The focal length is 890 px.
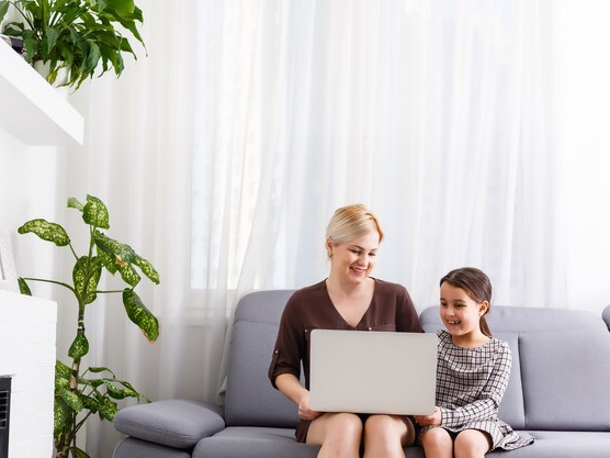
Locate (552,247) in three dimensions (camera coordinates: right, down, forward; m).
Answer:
(1.03, 0.08, 3.70)

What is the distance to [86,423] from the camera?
366cm

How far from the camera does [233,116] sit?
3.74 meters

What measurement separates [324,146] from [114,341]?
47.2 inches

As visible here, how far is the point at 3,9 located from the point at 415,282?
192cm

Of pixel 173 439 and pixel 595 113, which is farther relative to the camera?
pixel 595 113

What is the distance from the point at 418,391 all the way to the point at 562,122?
1793 millimetres

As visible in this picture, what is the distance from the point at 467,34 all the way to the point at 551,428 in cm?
165

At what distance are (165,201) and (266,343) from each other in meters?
0.77

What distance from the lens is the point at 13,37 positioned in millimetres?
2779

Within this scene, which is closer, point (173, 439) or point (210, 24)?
point (173, 439)

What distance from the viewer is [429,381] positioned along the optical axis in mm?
2426

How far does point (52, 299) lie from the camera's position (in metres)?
3.61

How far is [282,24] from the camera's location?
376cm

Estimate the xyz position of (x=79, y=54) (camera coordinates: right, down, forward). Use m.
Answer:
(-0.77, -0.59, 3.01)

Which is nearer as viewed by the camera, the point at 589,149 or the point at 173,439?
the point at 173,439

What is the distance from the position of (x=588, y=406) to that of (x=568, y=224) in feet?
2.72

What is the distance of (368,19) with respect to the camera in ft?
12.3

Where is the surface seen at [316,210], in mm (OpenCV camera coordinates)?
(48, -78, 3729)

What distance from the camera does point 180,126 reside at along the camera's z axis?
12.2ft

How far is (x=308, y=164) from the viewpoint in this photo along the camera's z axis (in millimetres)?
3748
